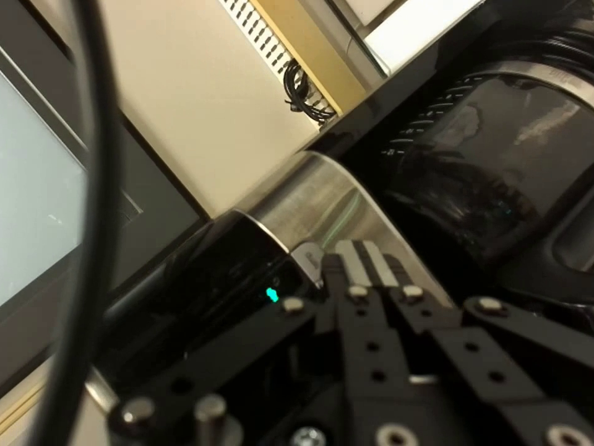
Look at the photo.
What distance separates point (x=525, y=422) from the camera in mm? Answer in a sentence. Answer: It's roughly 76 millimetres from the lens.
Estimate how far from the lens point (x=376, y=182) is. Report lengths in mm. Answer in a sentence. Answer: The depth is 256 millimetres.
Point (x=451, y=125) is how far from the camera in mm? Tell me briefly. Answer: 258 millimetres from the camera.
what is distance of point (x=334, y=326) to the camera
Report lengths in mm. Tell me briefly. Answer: Looks like 122 millimetres.
